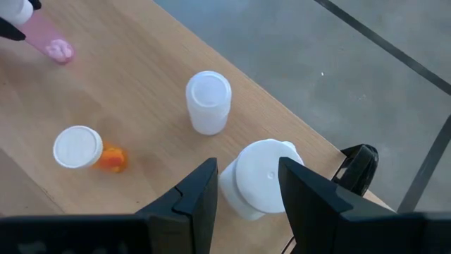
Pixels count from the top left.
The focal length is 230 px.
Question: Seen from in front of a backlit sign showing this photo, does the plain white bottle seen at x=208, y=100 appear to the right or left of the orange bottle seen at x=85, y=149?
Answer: right

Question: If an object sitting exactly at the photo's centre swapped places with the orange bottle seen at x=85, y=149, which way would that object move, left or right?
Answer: left

